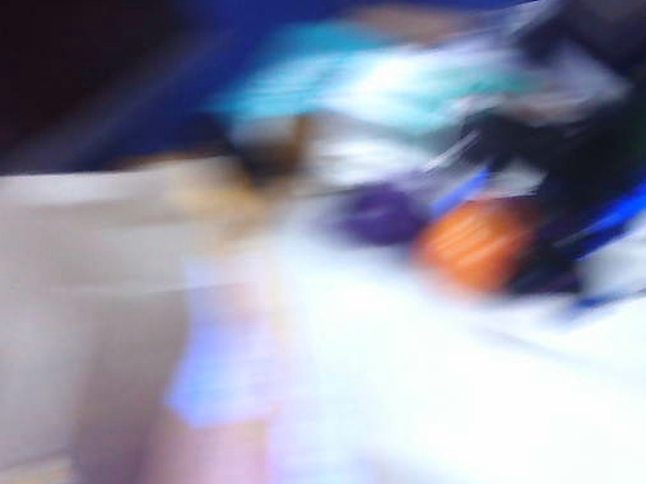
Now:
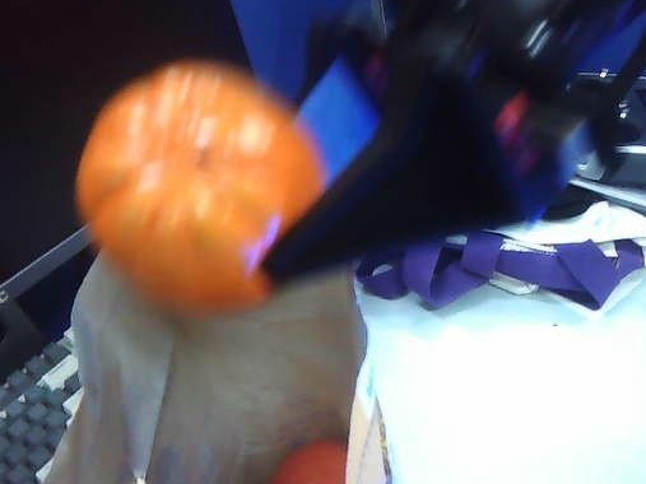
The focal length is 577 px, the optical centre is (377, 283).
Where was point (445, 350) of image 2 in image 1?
[416, 306]
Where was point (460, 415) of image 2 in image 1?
[426, 377]
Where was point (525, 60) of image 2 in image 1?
moved
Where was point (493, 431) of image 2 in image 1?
[459, 394]
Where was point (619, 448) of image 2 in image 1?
[591, 416]
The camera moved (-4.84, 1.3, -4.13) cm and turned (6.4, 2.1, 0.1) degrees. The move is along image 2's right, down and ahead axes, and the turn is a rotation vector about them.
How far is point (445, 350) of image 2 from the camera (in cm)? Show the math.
Same point in image 1: (416, 306)
Lens distortion: small
Without the rotation = (416, 306) rotated by (-6.4, -2.1, -0.1) degrees = (395, 371)
Parallax in x = 395 - 445 = -50 px
Pixels from centre = 395 - 377 = 18 px
Depth = (focal length * move right - pixels from centre * move ahead) / parallax = (577 * (-4.84) - 18 * (-4.13)) / (-50) = (-2792.68 - (-74.34)) / (-50) = -2718.34 / (-50) = 54.4 cm
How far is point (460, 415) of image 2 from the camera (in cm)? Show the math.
Same point in image 1: (426, 377)
Lens distortion: small
Without the rotation = (426, 377) rotated by (-6.4, -2.1, -0.1) degrees = (406, 444)
Parallax in x = 406 - 460 = -54 px
Pixels from centre = 406 - 377 = 29 px
Depth = (focal length * move right - pixels from centre * move ahead) / parallax = (577 * (-4.84) - 29 * (-4.13)) / (-54) = (-2792.68 - (-119.77)) / (-54) = -2672.91 / (-54) = 49.5 cm
